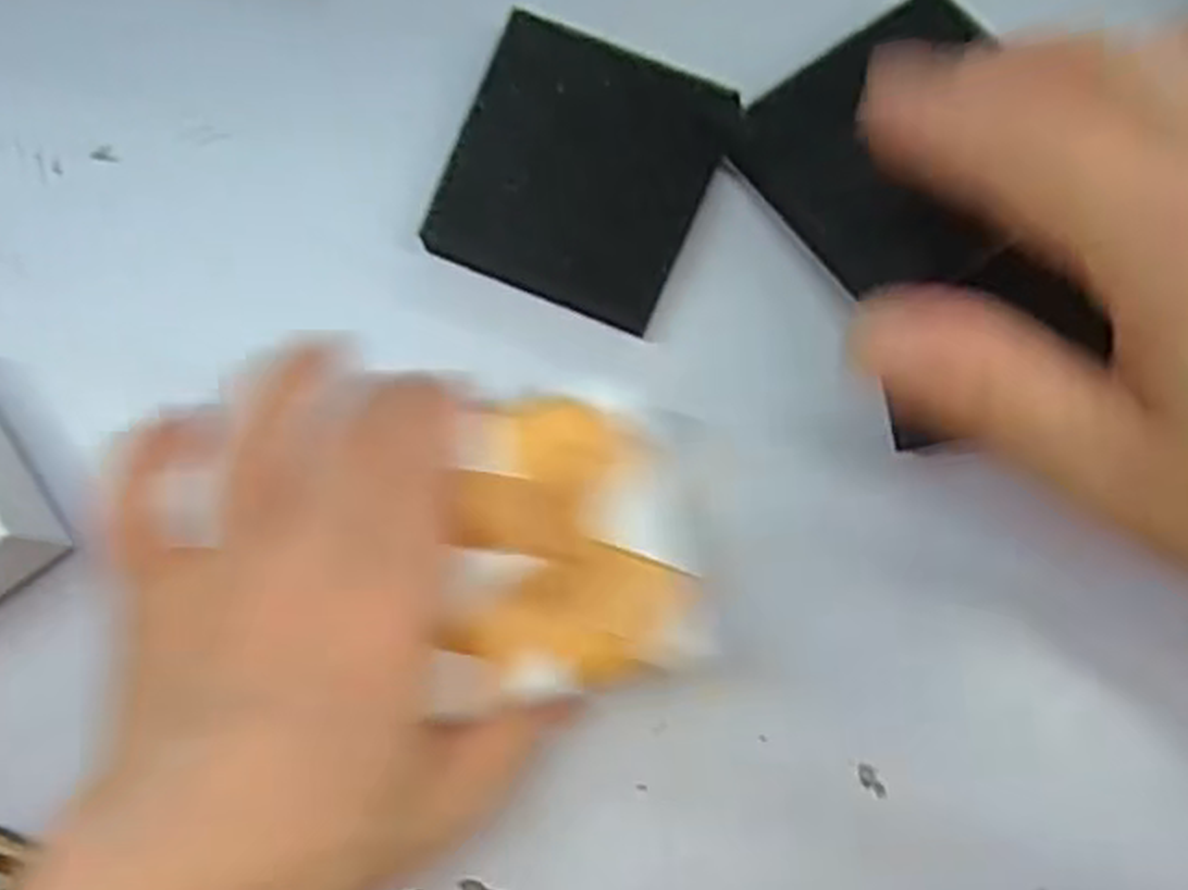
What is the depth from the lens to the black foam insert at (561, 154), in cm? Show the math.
Edge pixels: (632, 51), (530, 296)
Real size parallel to the image plane ≈ 7.0 cm
Size in the image = √((632 - 530)² + (296 - 51)²) = 265 px
Focal length ≈ 1080 px
Depth = focal length · real size / size in the image = 1080 · 7.0 / 265 = 28.5 cm
